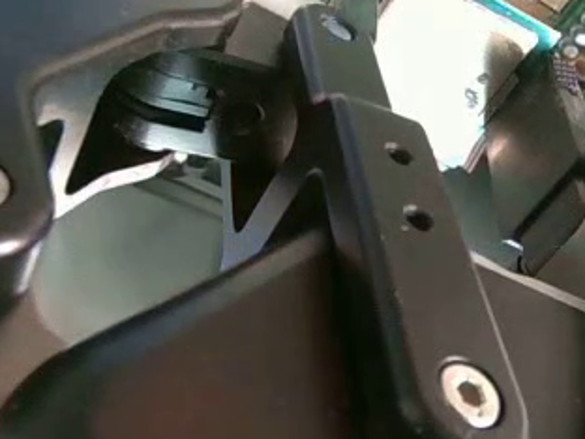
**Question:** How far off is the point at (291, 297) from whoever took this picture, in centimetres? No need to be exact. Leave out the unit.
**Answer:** 8

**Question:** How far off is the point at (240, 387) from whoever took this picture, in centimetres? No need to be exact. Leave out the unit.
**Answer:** 7

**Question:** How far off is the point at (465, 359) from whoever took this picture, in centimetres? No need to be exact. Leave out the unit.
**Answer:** 7

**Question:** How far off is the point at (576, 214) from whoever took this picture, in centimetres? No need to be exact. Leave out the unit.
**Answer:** 12

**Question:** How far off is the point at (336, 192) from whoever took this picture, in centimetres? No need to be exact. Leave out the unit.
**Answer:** 9

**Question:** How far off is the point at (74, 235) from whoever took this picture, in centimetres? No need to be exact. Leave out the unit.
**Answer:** 35

